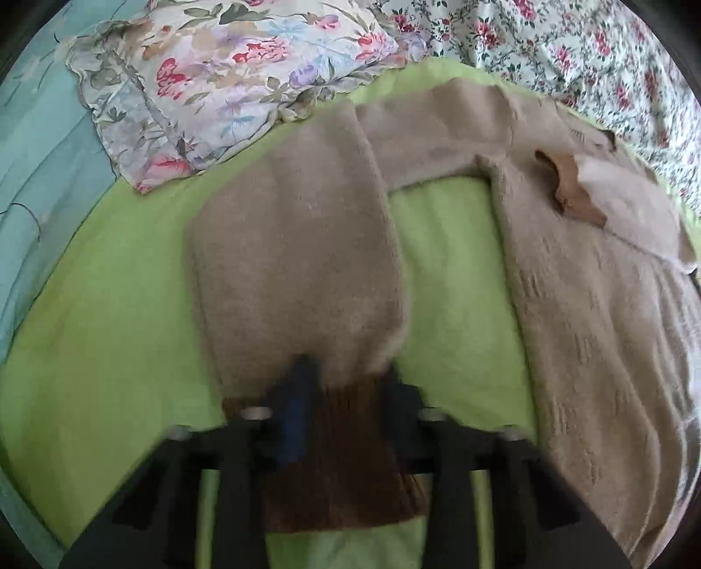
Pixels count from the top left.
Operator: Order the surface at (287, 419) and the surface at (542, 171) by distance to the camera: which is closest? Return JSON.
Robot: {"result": "surface at (287, 419)"}
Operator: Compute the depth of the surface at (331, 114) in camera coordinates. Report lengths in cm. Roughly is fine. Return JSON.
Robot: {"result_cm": 21}
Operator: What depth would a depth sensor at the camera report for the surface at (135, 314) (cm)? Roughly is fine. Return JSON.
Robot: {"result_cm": 15}
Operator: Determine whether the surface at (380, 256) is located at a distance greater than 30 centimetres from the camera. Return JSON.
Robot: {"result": false}
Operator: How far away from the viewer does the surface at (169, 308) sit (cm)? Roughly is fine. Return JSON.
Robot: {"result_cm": 15}
